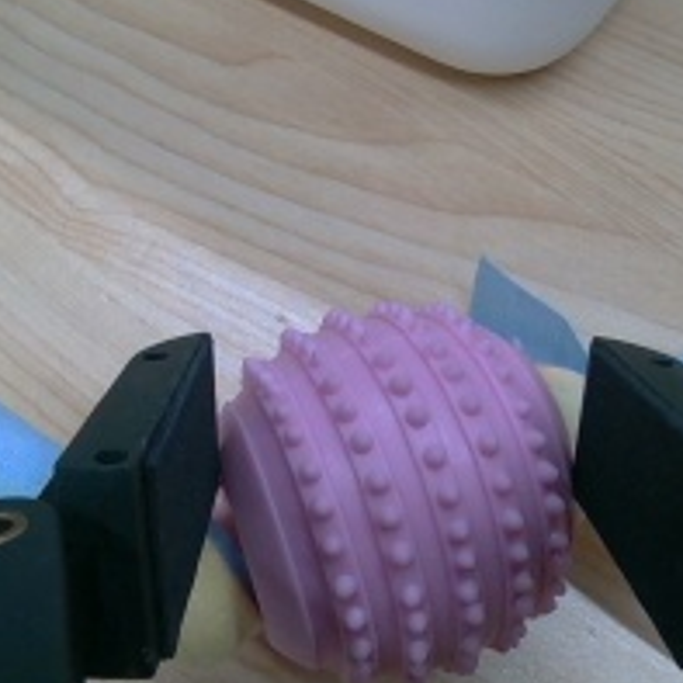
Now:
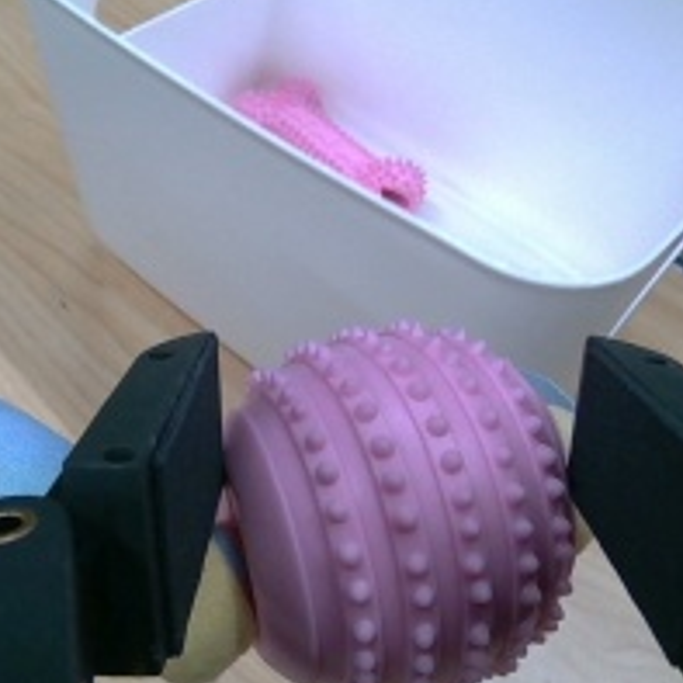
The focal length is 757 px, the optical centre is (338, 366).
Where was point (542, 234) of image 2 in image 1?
out of view
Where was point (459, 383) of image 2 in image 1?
moved
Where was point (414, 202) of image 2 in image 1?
out of view
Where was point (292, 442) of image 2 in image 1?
moved
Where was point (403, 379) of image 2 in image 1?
moved
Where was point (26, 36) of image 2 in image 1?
out of view
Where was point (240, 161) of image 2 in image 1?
out of view
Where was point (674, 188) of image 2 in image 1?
out of view
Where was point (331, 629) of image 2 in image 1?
moved
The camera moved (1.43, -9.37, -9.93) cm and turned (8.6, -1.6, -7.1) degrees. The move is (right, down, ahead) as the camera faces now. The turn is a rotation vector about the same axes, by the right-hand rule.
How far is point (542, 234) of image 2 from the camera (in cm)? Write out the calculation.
Same point in image 1: out of view, so can't triangulate
Depth ≈ 38.8 cm
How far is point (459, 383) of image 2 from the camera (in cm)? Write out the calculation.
Same point in image 1: it moved, so can't triangulate
Depth ≈ 10.2 cm
